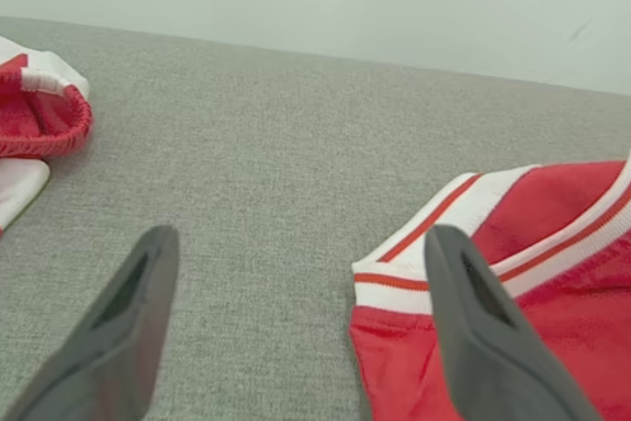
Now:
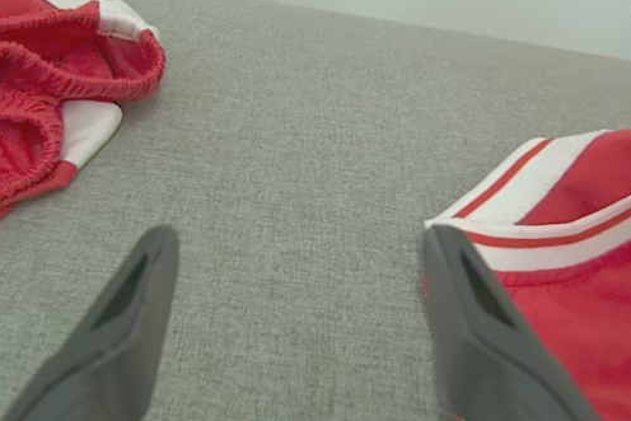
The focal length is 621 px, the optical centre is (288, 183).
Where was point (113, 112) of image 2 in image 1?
[40, 169]
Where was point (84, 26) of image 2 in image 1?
[7, 83]
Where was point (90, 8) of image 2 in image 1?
[15, 64]
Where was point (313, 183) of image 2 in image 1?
[244, 232]
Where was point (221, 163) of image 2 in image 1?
[151, 215]
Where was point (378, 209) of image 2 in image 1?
[308, 255]
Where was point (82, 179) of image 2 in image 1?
[6, 241]
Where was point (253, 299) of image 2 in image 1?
[180, 357]
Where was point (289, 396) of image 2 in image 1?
out of view
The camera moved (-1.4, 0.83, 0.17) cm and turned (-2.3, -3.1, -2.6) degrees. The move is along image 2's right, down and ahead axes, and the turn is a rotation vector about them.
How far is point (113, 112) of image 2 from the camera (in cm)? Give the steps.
Same point in image 1: (40, 169)
Lens distortion: small
Without the rotation = (40, 169) rotated by (2.3, 3.1, 2.6) degrees = (79, 134)
Shift in x = 79 - 113 = -34 px
Pixels from centre = 79 - 288 = -209 px
Depth = (focal length * move right - pixels from centre * move ahead) / shift = (621 * (-1.4) - (-209) * 0.17) / (-34) = (-869.4 - (-35.53)) / (-34) = -833.87 / (-34) = 24.5 cm
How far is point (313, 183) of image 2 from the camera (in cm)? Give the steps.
Same point in image 1: (244, 232)
Lens distortion: small
Without the rotation = (244, 232) rotated by (2.3, 3.1, 2.6) degrees = (276, 206)
Shift in x = 276 - 313 = -37 px
Pixels from centre = 276 - 288 = -12 px
Depth = (focal length * move right - pixels from centre * move ahead) / shift = (621 * (-1.4) - (-12) * 0.17) / (-37) = (-869.4 - (-2.04)) / (-37) = -867.36 / (-37) = 23.4 cm
